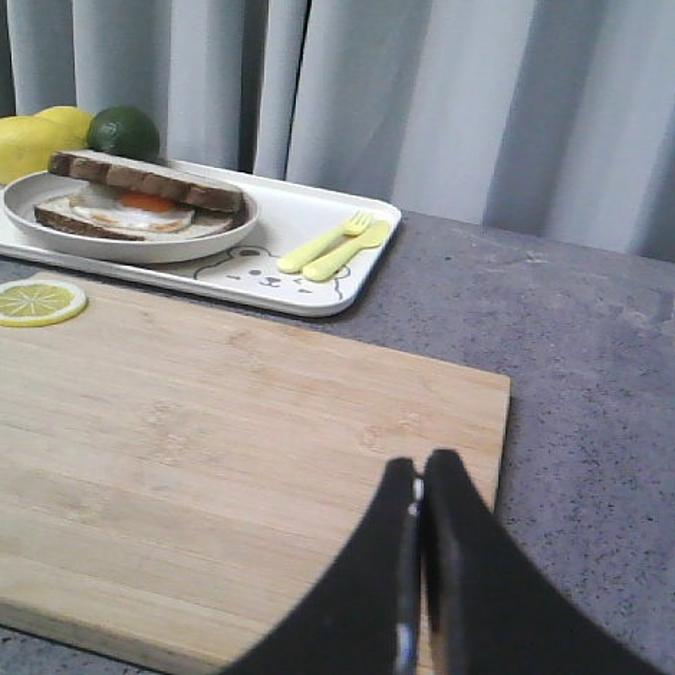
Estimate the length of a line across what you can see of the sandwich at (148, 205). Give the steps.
Physical size ≈ 13.0 cm
Opposite edges: (76, 191), (238, 224)
Size in the image = √((238 − 76)² + (224 − 191)²) = 165 px
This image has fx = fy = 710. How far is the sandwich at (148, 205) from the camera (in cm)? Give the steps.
Depth = focal length × physical size ÷ size in the image = 710 × 13.0 ÷ 165 = 55.9 cm
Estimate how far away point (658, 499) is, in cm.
39.1
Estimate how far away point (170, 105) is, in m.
0.800
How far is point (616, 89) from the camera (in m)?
0.723
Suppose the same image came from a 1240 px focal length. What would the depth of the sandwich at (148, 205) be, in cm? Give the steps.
Depth = focal length × physical size ÷ size in the image = 1240 × 13.0 ÷ 165 = 97.7 cm
